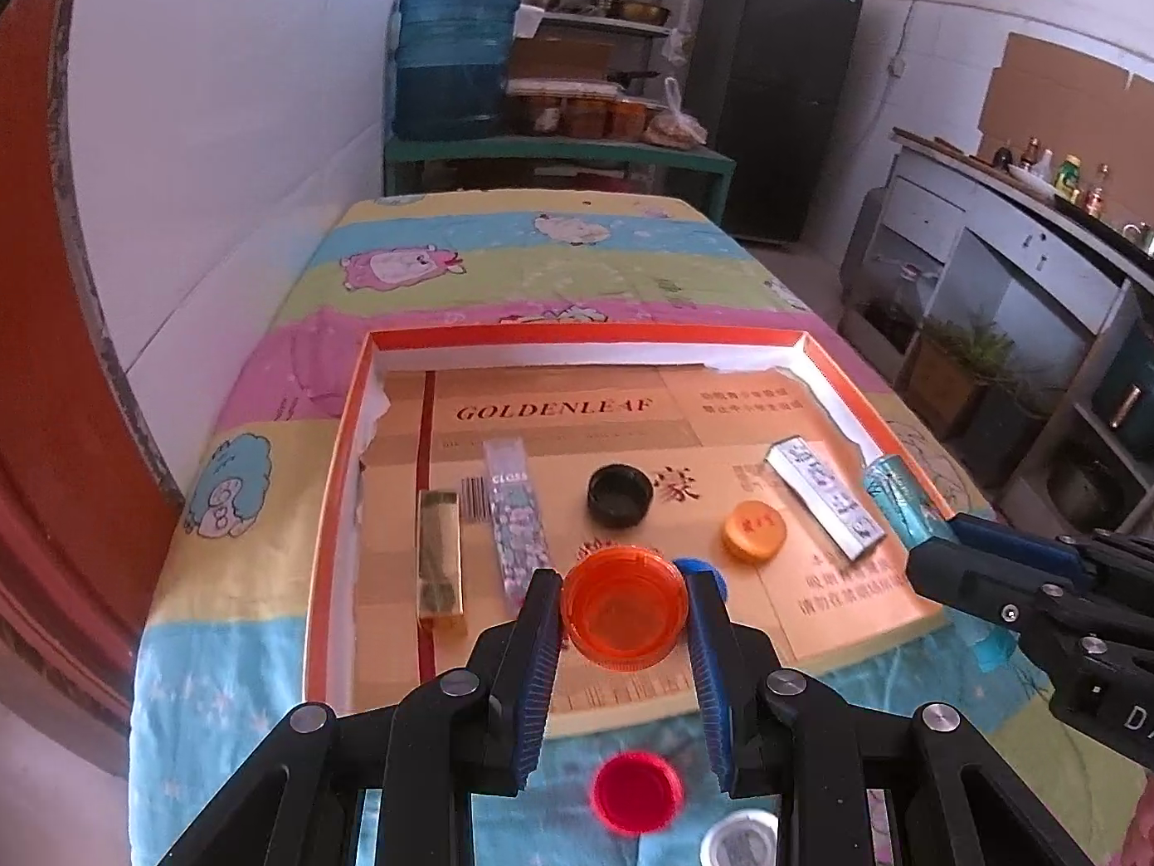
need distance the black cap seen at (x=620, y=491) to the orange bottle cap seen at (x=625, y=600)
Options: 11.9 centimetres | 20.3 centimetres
11.9 centimetres
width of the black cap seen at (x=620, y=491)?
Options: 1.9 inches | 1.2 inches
1.2 inches
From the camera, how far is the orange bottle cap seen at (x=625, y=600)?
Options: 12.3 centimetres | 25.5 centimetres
12.3 centimetres
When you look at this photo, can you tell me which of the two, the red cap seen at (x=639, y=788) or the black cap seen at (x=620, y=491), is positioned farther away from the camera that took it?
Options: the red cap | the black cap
the black cap
